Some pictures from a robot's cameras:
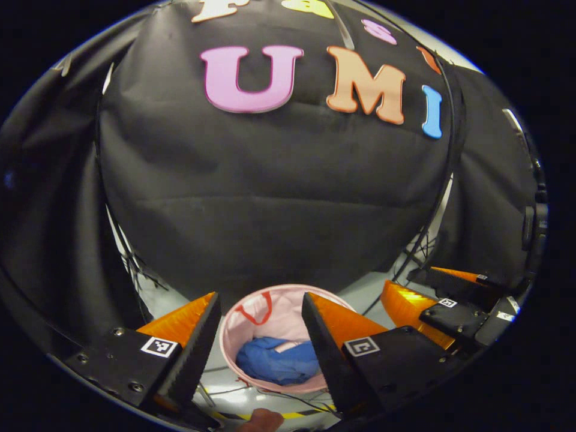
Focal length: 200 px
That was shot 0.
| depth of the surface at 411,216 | 792 mm |
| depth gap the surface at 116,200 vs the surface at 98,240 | 73 mm |
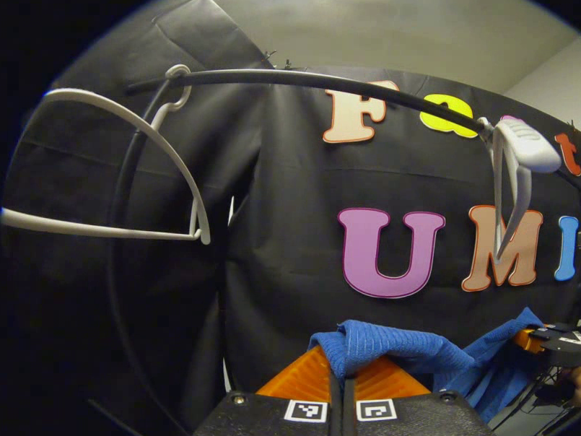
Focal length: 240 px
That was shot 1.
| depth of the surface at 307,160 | 699 mm |
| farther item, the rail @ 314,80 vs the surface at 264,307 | The surface at 264,307 |
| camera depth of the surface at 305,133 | 724 mm |
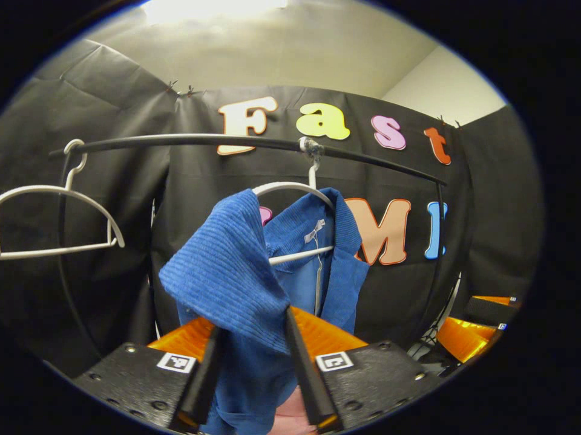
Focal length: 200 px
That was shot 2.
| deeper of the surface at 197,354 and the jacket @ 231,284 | The jacket @ 231,284 |
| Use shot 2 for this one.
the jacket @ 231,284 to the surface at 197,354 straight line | 50 mm |
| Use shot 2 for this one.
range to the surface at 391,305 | 684 mm |
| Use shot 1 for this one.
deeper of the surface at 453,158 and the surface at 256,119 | The surface at 256,119 |
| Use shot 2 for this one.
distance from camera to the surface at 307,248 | 266 mm |
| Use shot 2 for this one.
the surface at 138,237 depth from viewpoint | 527 mm |
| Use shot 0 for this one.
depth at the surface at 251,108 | 445 mm |
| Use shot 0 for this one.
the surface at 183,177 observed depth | 489 mm |
